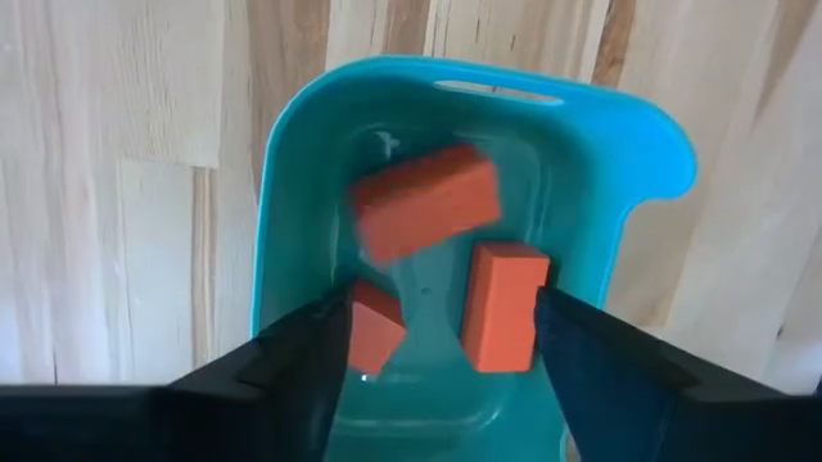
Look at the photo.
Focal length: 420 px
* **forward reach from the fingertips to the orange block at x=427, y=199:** 70 mm
